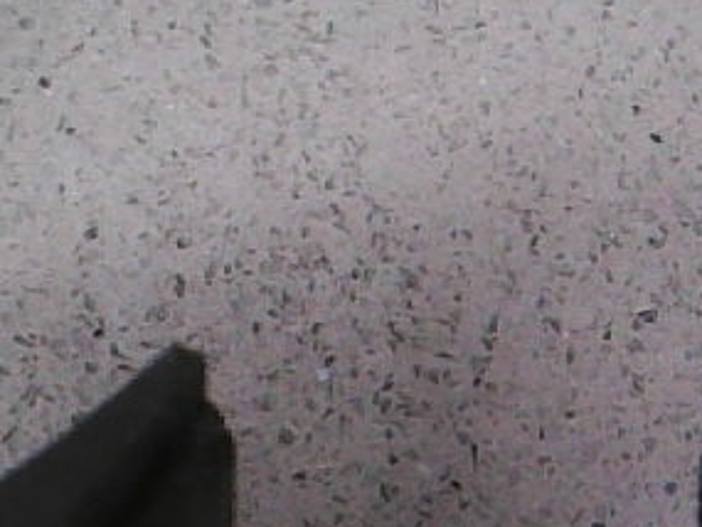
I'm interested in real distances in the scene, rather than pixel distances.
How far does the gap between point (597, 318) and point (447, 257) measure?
32 mm

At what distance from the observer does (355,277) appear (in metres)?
0.24

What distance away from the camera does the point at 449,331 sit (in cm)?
23.3

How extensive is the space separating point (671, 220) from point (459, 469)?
6.5 centimetres

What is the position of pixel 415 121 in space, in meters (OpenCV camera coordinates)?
(0.013, -0.029, 0.244)

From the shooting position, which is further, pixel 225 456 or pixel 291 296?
pixel 291 296

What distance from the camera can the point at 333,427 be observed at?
229 millimetres

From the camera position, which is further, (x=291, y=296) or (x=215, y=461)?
(x=291, y=296)

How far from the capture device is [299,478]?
227 mm

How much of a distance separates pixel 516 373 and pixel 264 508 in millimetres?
52

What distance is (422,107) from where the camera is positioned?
24.4cm

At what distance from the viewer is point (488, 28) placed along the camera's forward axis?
248 mm

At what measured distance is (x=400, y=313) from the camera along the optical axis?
0.23 m

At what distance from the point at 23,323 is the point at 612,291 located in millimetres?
111

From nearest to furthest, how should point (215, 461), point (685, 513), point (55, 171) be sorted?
point (215, 461) → point (685, 513) → point (55, 171)

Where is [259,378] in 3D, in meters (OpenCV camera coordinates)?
(-0.017, 0.021, 0.232)

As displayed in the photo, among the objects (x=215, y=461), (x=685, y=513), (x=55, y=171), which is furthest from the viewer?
(x=55, y=171)

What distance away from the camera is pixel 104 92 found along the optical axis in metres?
0.25

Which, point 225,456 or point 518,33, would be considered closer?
point 225,456

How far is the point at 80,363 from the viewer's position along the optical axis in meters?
0.23

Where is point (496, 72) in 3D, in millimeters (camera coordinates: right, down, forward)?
(30, -39, 246)

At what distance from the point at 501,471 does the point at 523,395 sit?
0.01 metres

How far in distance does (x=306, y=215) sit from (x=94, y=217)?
1.58 inches
